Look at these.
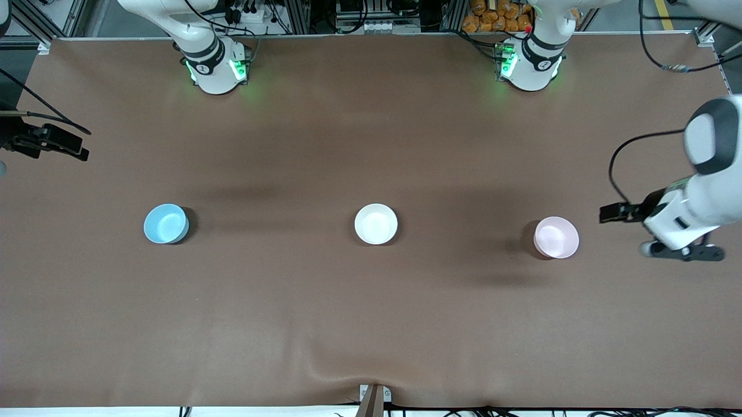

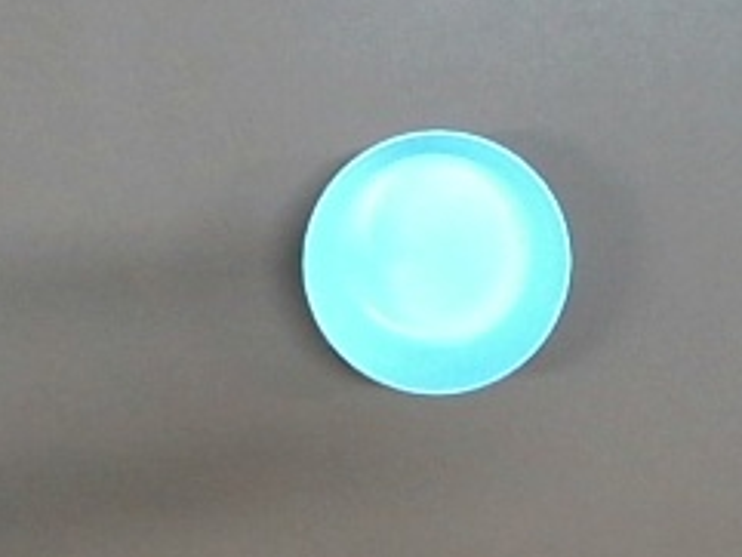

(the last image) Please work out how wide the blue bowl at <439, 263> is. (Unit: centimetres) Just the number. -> 12.8
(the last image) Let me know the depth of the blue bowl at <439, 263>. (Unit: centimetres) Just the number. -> 57.6
